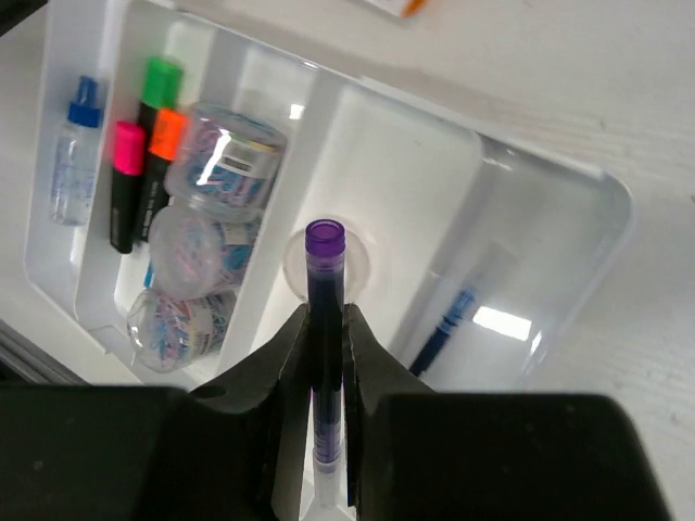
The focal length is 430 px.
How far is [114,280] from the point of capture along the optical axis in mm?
384

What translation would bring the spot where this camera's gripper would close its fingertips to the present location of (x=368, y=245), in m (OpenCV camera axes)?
(0.019, -0.029, 0.109)

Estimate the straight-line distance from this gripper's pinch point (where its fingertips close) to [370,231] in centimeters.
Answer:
11.5

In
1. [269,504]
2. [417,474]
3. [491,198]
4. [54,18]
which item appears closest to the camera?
[417,474]

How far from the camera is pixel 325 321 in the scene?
0.412 feet

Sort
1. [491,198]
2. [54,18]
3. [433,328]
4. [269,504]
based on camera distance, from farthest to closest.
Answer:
[54,18], [433,328], [491,198], [269,504]

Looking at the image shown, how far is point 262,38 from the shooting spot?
0.279 meters

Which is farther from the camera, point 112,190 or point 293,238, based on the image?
point 112,190

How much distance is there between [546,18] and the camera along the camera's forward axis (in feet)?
0.655

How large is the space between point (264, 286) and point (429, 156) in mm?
137

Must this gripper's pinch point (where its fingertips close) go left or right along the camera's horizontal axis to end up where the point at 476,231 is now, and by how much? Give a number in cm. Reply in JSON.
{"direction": "right", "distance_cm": 7.4}

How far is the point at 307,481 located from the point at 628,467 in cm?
30.7

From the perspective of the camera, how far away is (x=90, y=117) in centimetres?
35.1

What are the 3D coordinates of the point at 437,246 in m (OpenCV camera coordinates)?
(0.050, -0.011, 0.238)

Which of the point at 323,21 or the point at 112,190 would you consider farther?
the point at 112,190

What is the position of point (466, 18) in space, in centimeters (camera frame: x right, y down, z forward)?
(6.1, -12.8, 21.7)

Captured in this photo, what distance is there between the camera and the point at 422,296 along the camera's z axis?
245 millimetres

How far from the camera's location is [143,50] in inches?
11.92

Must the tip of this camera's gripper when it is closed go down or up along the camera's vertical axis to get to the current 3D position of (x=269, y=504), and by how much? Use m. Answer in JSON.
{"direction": "down", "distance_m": 0.025}

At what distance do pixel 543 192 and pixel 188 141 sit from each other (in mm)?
202

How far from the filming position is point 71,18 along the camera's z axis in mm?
328

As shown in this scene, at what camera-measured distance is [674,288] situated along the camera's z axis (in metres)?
0.190

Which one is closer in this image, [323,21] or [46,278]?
[323,21]

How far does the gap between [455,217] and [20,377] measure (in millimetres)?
576

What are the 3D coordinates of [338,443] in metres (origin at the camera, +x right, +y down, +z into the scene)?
(-0.004, 0.066, 0.158)

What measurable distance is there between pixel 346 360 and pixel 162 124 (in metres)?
0.276
